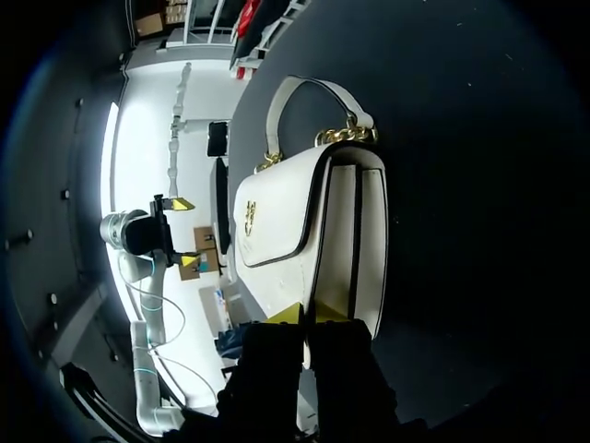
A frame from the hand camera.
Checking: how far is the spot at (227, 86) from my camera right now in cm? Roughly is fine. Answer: approximately 243 cm
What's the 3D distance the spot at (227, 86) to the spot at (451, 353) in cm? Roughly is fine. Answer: approximately 368 cm
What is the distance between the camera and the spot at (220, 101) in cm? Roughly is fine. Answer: approximately 244 cm
